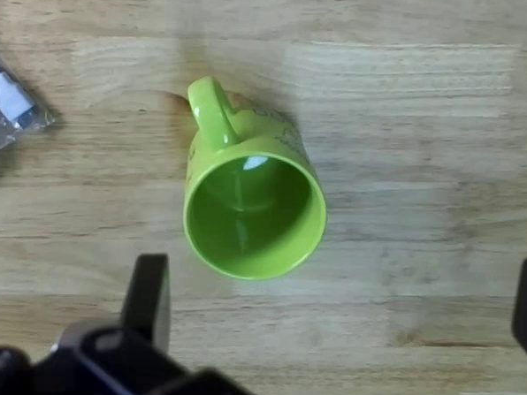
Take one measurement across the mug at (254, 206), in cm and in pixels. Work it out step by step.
Actual size ~ 11.0 cm
Opposite edges: (251, 278), (259, 109)
Apparent size = sqrt((259 - 251)**2 + (278 - 109)**2) = 169 px
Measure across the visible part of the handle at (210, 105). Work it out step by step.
Actual size ~ 4.5 cm
Opposite edges: (202, 78), (224, 147)
Apparent size = sqrt((224 - 202)**2 + (147 - 78)**2) = 72 px
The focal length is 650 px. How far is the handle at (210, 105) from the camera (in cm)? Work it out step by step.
Distance = focal length * actual size / apparent size = 650 * 4.5 / 72 = 40.6 cm
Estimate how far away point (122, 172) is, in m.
0.471
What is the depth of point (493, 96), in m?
0.455
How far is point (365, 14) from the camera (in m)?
0.427
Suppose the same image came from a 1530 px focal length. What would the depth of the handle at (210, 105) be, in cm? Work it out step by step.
Distance = focal length * actual size / apparent size = 1530 * 4.5 / 72 = 95.6 cm
